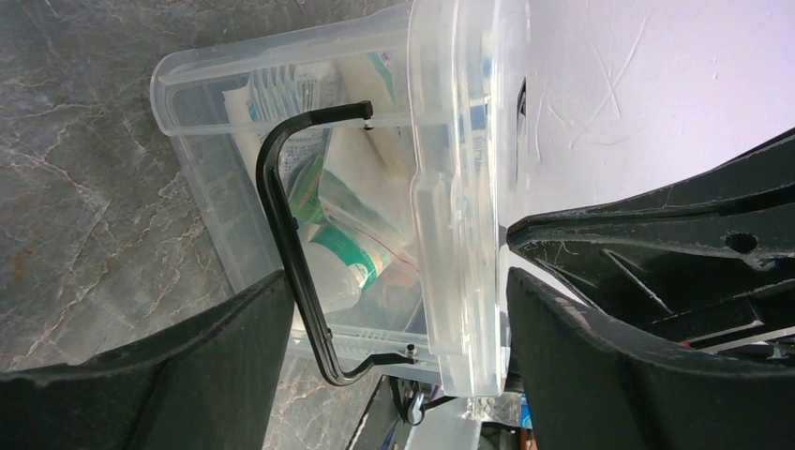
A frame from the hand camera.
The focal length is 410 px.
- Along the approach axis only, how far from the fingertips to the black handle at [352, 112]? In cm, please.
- Approx. 2.8 centimetres.
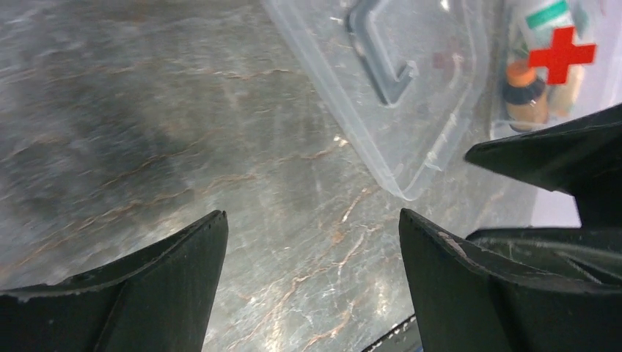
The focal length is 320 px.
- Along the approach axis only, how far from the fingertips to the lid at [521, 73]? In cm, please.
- Approx. 24.4 centimetres.
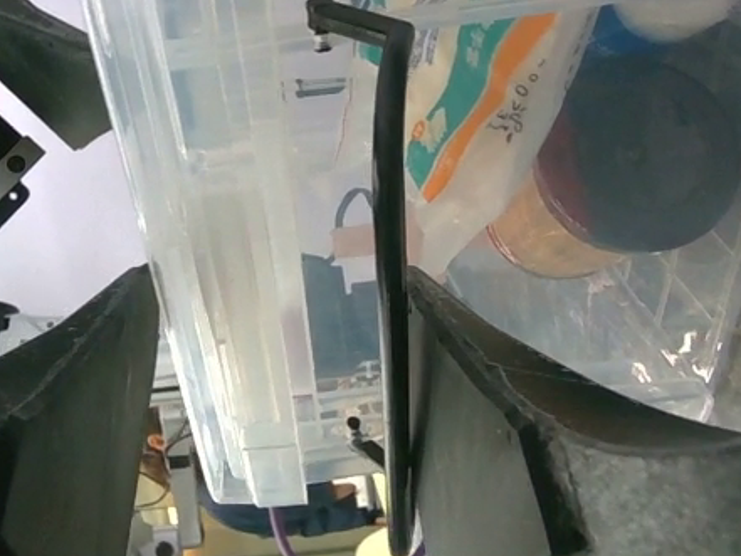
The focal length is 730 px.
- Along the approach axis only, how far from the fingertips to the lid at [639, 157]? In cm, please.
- Approx. 2.1 centimetres.
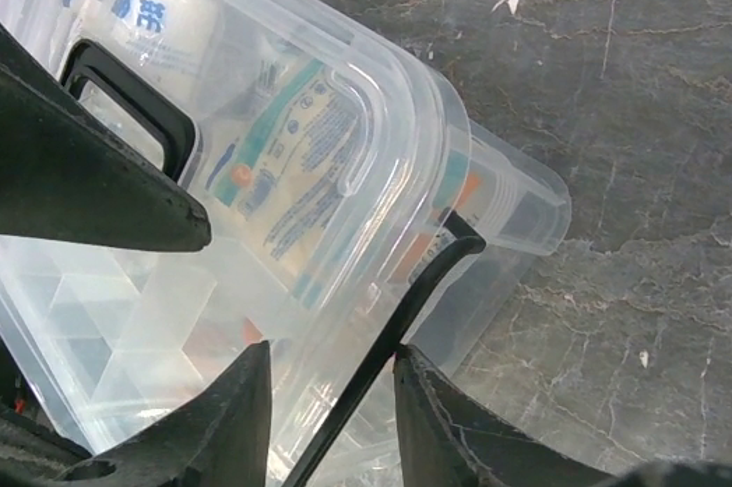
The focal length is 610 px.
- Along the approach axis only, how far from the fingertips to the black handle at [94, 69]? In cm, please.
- Approx. 11.0 centimetres.
